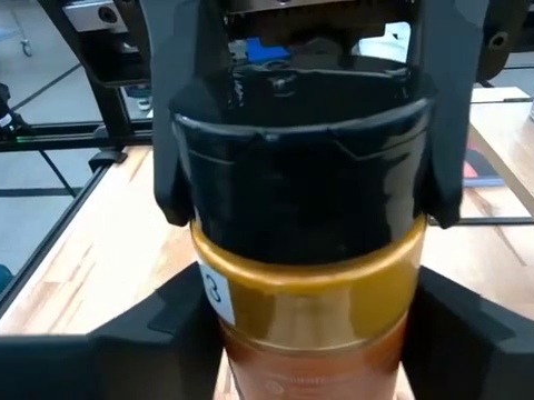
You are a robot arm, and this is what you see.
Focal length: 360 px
What's the range from the camera to the black lid?

4.8cm.

Compared to 6cm, is the black lid wider? True or false?

False.

